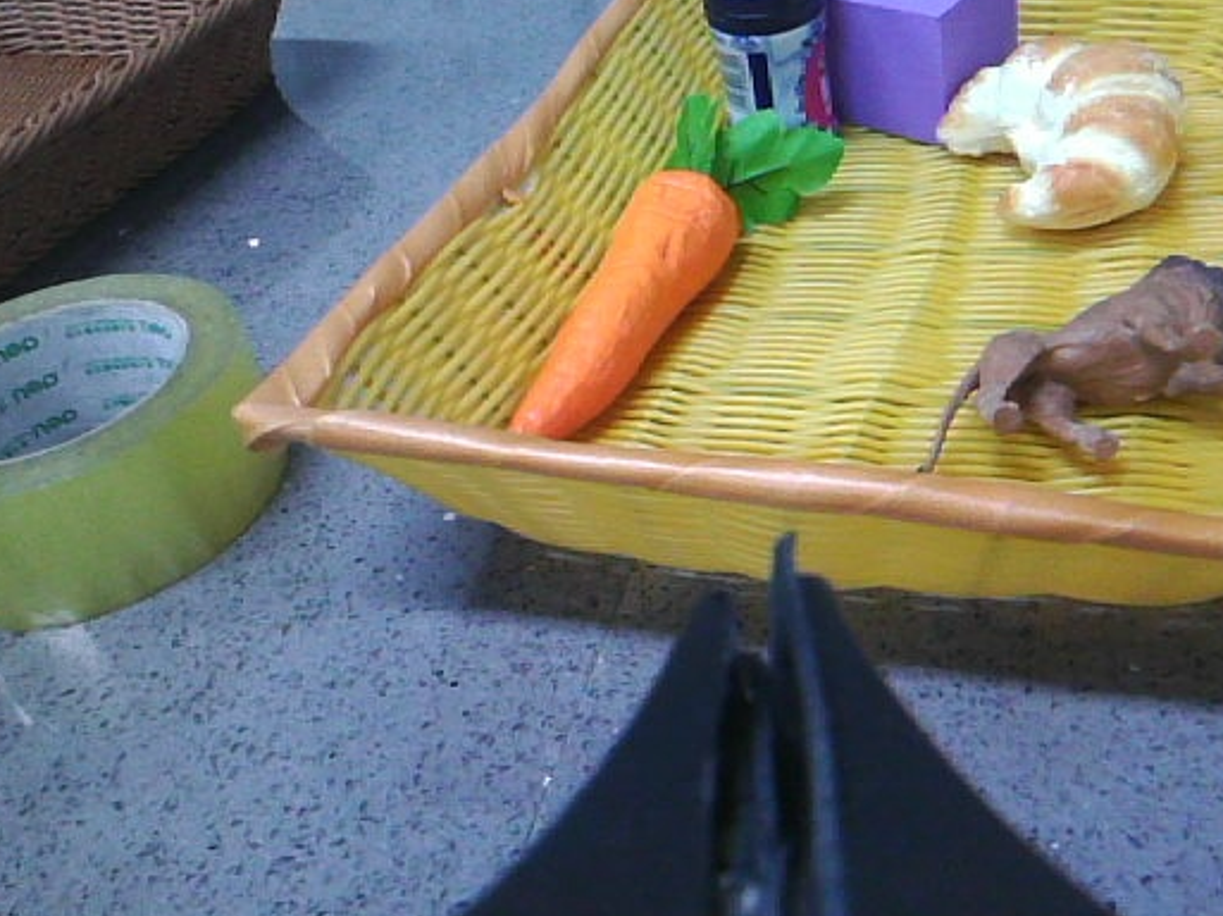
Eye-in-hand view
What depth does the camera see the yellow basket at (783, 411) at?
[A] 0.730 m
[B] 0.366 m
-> B
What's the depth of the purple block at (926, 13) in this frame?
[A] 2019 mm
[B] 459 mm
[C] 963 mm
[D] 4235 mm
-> B
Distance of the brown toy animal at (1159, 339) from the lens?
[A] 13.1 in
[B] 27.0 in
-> A
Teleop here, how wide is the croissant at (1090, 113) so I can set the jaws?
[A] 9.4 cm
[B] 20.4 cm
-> A
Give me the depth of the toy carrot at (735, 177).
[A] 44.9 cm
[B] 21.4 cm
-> A
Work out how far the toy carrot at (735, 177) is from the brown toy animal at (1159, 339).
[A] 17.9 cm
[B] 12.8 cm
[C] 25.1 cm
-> A
